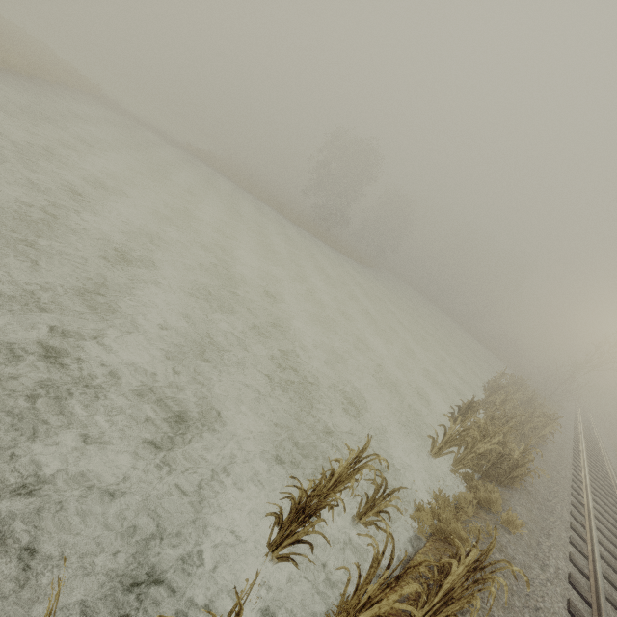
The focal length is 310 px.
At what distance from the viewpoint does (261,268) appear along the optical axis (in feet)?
47.9

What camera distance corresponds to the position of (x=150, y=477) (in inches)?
163

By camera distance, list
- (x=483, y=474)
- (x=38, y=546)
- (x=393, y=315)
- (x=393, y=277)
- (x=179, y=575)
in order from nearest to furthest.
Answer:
(x=38, y=546) < (x=179, y=575) < (x=483, y=474) < (x=393, y=315) < (x=393, y=277)

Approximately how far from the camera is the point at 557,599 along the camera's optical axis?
552 cm

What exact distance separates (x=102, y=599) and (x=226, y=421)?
284 centimetres

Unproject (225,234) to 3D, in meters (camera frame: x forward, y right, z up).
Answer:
(15.64, -4.23, 3.74)

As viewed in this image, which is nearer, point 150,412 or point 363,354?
point 150,412

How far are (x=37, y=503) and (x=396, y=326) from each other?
20386 mm

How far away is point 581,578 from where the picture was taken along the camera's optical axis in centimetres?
654

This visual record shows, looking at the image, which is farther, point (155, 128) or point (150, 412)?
point (155, 128)

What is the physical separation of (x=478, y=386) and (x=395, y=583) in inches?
803

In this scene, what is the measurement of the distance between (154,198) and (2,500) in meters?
13.2

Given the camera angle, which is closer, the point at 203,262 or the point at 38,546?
the point at 38,546

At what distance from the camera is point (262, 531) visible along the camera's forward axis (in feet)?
14.5

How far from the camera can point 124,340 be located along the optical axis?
5.86 metres

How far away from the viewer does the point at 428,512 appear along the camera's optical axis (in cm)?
625

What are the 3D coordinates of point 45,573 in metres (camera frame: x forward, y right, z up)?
(2.92, -2.48, -2.50)

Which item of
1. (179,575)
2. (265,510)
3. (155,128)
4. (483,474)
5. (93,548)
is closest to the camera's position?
(93,548)

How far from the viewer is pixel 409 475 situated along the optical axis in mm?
7695

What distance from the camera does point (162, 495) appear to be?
4.06 m
